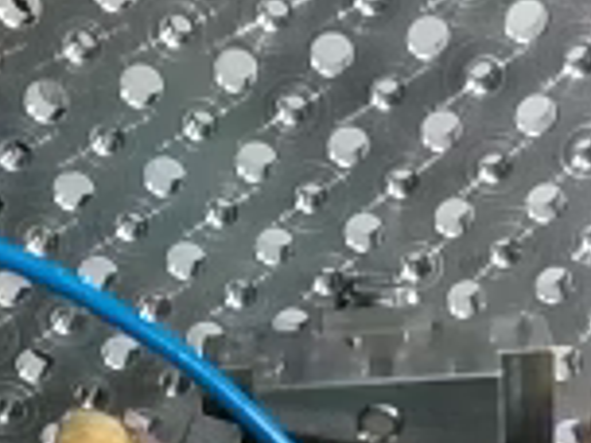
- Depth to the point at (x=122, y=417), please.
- In camera coordinates, the point at (x=122, y=417) has a depth of 27 cm.
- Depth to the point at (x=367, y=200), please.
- In camera coordinates, the point at (x=367, y=200) has a depth of 25 cm.
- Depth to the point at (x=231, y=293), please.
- In camera coordinates, the point at (x=231, y=293) has a depth of 26 cm.
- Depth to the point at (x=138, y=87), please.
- In camera coordinates, the point at (x=138, y=87) has a depth of 24 cm.
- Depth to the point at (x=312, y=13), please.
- In camera coordinates, the point at (x=312, y=13) has a depth of 24 cm.
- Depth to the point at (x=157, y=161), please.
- In camera coordinates, the point at (x=157, y=161) has a depth of 25 cm.
